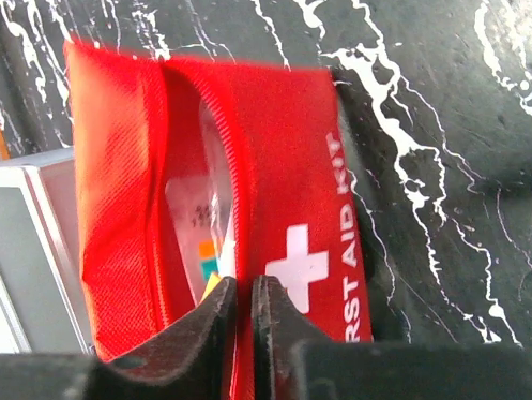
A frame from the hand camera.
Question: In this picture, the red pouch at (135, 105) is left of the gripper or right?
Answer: left

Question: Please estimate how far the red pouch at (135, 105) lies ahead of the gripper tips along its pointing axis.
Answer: about 5.1cm

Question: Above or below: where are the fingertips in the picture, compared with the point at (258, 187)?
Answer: below

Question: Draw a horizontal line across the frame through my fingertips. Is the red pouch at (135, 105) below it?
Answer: no

